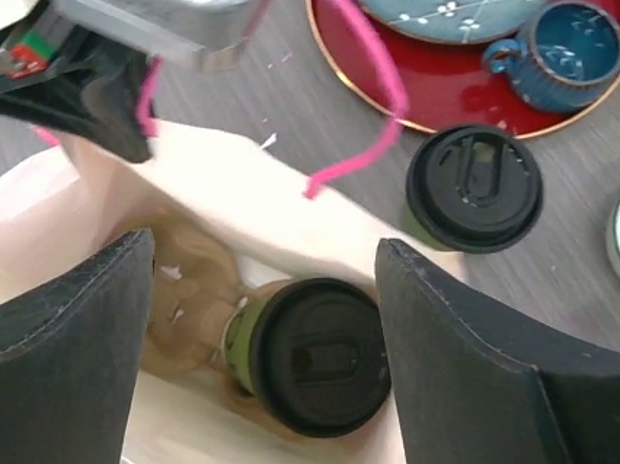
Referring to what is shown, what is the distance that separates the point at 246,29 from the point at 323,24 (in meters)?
0.45

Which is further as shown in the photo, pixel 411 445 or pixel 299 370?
pixel 299 370

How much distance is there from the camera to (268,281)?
435mm

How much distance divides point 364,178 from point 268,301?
0.638 ft

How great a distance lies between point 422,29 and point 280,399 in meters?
0.35

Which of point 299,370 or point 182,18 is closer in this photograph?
point 182,18

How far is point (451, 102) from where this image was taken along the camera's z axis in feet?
1.67

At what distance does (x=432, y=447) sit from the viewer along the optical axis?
104 mm

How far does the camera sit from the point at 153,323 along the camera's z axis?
1.403 feet

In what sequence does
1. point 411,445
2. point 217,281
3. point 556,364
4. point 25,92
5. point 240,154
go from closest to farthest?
point 556,364 → point 411,445 → point 25,92 → point 240,154 → point 217,281

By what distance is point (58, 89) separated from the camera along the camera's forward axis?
0.642ft

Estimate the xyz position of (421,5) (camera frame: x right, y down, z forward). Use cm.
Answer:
(10.3, -21.1, 52.1)

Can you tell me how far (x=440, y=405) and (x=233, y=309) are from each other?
1.090 ft

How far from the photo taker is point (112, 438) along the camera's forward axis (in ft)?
0.38

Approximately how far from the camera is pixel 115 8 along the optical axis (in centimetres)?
10.0

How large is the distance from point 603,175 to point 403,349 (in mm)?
448

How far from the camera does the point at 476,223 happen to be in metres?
0.36

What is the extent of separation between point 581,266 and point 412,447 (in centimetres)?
41.4

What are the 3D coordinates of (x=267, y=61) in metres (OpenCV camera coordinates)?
(-0.040, -0.159, 0.521)

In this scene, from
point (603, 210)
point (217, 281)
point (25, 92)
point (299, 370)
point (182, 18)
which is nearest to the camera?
point (182, 18)

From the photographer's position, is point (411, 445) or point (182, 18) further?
point (411, 445)

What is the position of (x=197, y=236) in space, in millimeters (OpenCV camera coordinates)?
(-85, 3, 426)

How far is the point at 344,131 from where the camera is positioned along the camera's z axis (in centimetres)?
50.6
